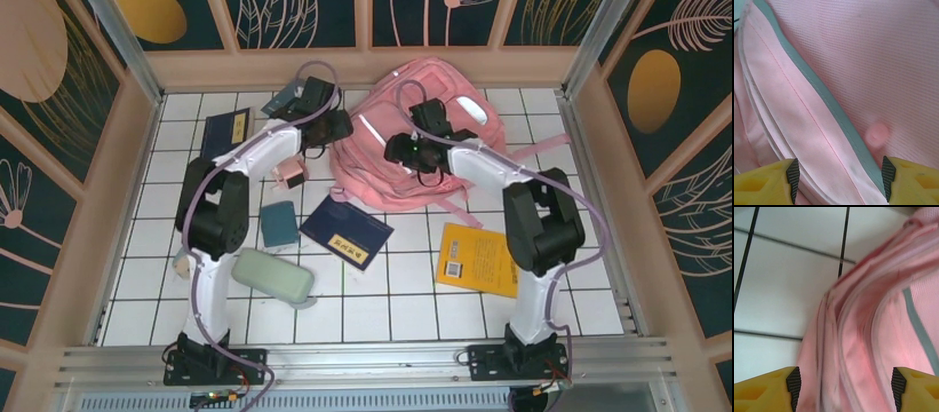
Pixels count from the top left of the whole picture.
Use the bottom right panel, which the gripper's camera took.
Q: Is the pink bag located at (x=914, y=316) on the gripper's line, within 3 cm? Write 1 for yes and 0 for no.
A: 0
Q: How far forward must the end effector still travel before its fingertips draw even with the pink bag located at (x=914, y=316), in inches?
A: 2.8 in.
